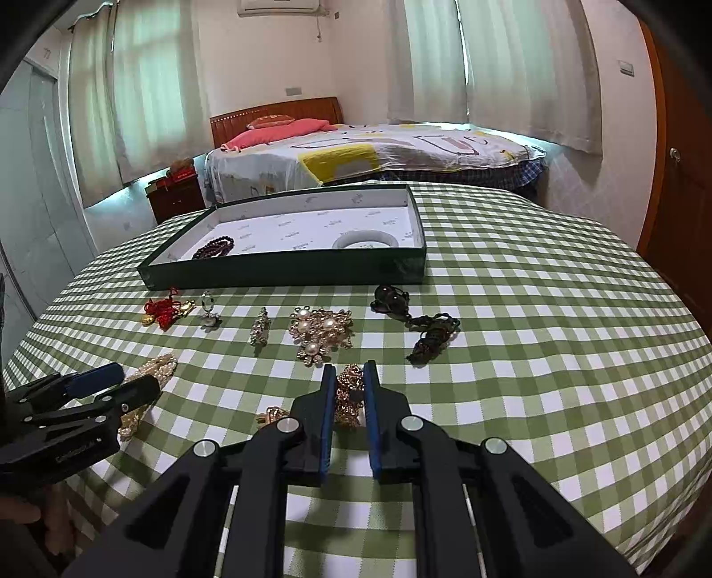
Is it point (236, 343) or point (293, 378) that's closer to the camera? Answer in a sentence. Point (293, 378) is closer.
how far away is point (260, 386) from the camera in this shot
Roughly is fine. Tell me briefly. About 16 centimetres.
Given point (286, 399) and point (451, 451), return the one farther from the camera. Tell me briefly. point (286, 399)
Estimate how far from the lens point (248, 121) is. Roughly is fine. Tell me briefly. Roughly 203 centimetres.
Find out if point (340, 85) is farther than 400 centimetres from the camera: No.
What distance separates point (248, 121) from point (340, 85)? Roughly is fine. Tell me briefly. Just about 108 centimetres.
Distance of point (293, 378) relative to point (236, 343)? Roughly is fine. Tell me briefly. About 6 centimetres apart.
